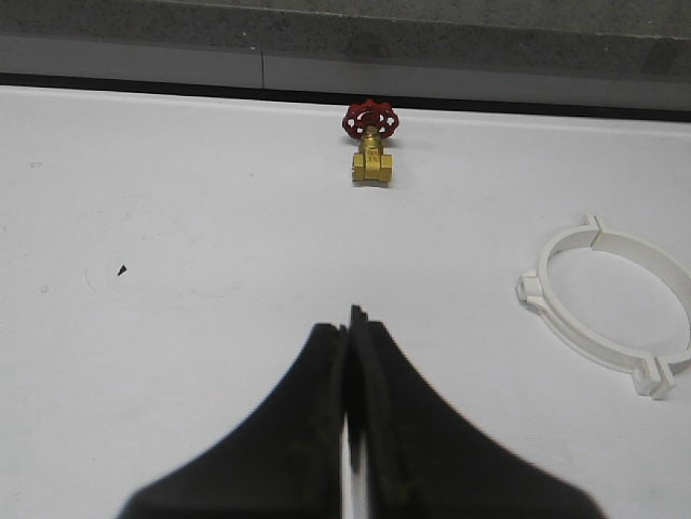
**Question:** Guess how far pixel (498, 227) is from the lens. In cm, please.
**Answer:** 44.5

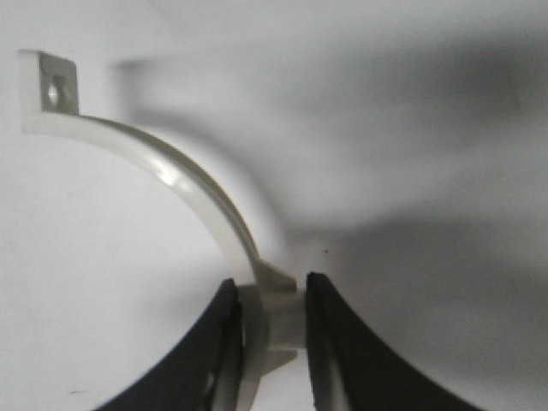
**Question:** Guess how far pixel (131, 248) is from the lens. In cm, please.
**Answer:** 15.7

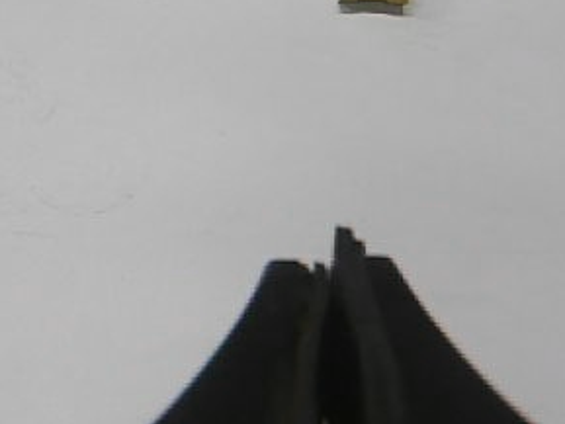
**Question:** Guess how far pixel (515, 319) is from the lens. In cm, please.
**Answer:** 36.0

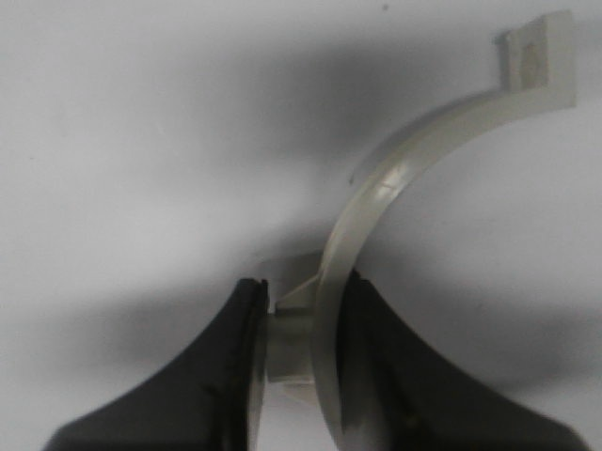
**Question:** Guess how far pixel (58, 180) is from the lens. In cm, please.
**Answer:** 12.7

